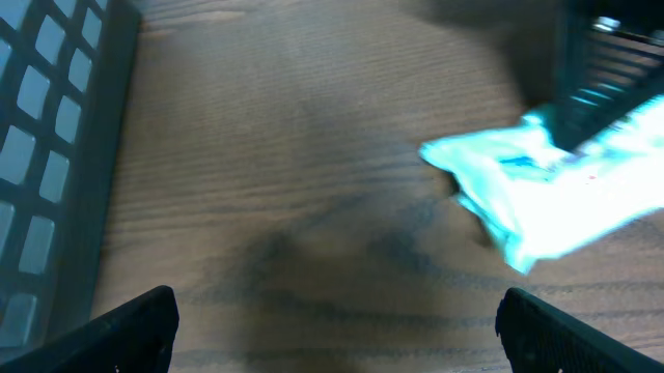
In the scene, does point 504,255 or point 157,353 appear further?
point 504,255

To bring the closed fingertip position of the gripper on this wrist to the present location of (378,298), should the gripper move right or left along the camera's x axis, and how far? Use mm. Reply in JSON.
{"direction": "right", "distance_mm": 25}

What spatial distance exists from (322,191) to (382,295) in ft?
0.23

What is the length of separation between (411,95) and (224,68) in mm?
141

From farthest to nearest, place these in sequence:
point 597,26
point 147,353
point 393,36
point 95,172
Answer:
point 393,36 → point 95,172 → point 597,26 → point 147,353

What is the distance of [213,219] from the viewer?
21.0 centimetres

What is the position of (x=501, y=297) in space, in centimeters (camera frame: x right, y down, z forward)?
(8.6, 5.7, 17.2)

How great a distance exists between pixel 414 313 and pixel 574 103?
0.13 m

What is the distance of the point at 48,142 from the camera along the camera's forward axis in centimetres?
17.3

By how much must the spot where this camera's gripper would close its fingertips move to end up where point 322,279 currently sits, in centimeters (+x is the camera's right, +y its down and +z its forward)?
(-0.5, 1.8, 9.2)

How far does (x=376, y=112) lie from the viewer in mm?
224

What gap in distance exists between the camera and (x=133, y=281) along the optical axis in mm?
201

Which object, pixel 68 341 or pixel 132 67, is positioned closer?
pixel 68 341

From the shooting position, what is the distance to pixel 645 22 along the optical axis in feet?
0.44

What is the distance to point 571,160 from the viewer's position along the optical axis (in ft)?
0.59

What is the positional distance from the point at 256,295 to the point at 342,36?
0.19 m

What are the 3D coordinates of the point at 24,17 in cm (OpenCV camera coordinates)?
(-15.2, -8.4, 16.5)

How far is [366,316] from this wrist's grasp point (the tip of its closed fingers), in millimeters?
91

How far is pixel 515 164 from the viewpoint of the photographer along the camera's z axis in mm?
183

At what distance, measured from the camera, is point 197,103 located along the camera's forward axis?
9.70 inches

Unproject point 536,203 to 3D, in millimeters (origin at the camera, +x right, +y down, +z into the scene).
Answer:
(105, 9, 174)

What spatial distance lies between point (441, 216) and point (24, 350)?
214 mm

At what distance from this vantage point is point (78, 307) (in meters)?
0.19

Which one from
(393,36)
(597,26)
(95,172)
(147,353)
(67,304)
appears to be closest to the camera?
(147,353)

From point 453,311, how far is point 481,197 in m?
0.06

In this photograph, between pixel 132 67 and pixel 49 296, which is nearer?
pixel 49 296

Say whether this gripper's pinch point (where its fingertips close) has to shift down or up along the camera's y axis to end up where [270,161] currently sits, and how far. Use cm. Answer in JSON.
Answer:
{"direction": "up", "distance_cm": 5.1}
